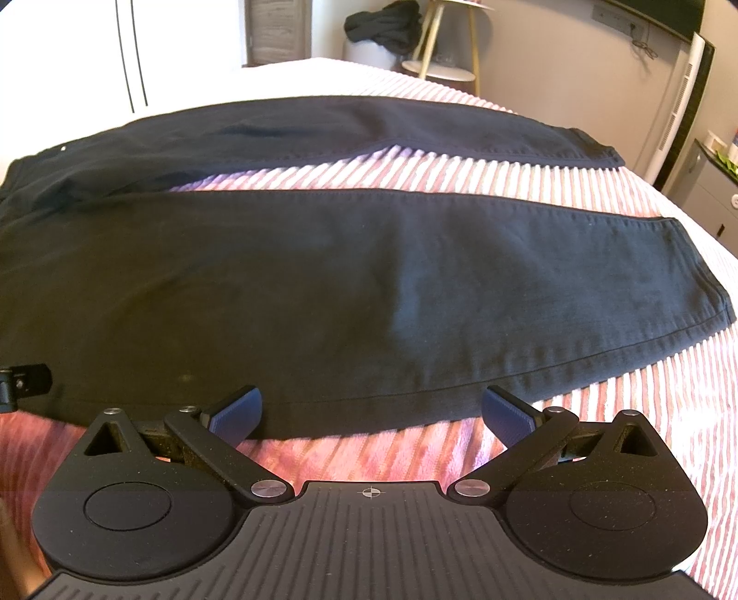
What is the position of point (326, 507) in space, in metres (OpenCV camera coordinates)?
(-0.008, 0.035, 0.053)

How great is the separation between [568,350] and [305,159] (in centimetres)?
31.1

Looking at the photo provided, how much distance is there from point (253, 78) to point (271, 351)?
24.82 inches

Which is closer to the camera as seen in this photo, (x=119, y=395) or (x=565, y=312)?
(x=119, y=395)

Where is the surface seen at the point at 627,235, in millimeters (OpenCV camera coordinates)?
(287, -85, 307)

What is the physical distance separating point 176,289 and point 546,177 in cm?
41.0

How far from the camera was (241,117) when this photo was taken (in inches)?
15.84

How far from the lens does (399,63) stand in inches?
59.46

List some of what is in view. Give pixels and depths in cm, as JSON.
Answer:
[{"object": "pink ribbed bedspread", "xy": [645, 392], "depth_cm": 20.2}]

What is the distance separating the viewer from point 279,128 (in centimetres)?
37.6

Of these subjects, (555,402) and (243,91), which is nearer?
(555,402)

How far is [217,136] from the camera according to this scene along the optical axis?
1.209 feet

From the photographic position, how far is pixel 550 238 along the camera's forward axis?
0.290 m

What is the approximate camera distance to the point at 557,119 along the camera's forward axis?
1367mm

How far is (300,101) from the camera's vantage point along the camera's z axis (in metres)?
0.438

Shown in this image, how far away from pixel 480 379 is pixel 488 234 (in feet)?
0.455

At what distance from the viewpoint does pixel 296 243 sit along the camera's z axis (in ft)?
0.867

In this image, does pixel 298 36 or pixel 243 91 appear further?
pixel 298 36
